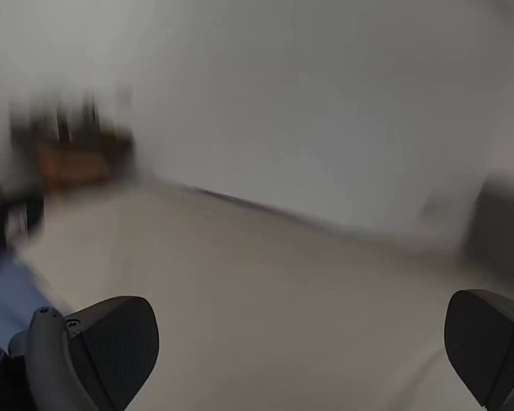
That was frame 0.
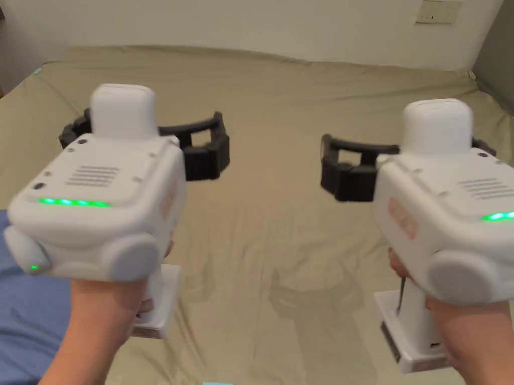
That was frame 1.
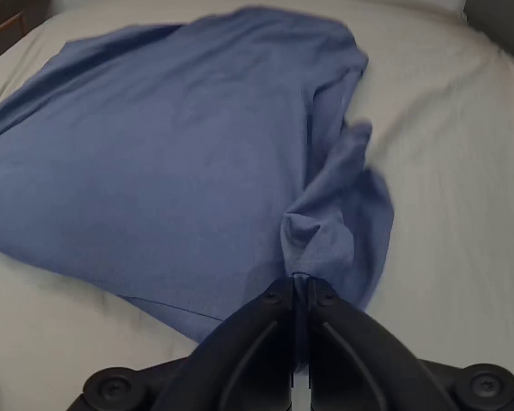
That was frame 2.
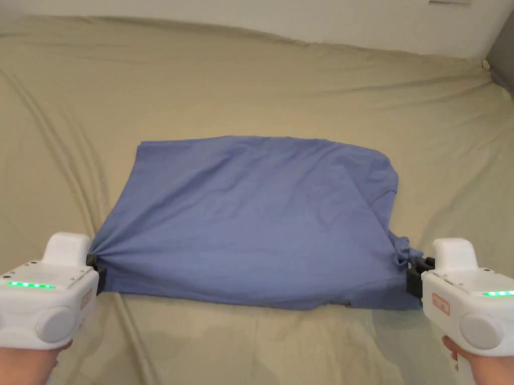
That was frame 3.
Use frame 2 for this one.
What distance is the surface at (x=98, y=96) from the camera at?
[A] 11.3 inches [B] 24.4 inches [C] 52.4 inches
A
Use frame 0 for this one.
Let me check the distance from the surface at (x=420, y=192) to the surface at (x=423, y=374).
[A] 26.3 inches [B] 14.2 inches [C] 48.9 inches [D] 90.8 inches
A
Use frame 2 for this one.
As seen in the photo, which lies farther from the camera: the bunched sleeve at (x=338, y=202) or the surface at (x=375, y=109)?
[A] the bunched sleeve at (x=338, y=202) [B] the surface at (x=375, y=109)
B
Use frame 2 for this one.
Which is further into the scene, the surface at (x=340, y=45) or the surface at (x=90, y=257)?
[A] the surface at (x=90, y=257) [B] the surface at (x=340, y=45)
B
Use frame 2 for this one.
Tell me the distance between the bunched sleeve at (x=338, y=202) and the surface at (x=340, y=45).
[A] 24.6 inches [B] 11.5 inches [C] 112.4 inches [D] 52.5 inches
B
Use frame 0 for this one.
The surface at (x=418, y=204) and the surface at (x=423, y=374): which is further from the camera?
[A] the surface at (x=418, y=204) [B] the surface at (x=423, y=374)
A
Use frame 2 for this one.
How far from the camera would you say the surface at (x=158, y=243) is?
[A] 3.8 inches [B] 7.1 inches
B
